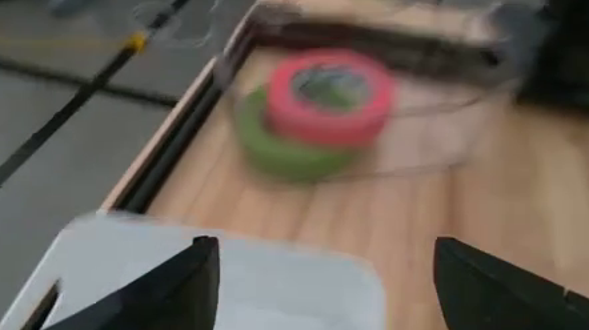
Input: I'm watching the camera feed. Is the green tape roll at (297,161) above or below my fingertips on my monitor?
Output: above
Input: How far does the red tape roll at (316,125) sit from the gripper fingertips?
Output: 0.28 m
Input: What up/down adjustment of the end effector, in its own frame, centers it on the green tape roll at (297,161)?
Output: 0.06 m down
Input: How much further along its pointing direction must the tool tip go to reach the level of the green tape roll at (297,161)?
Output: 0.27 m
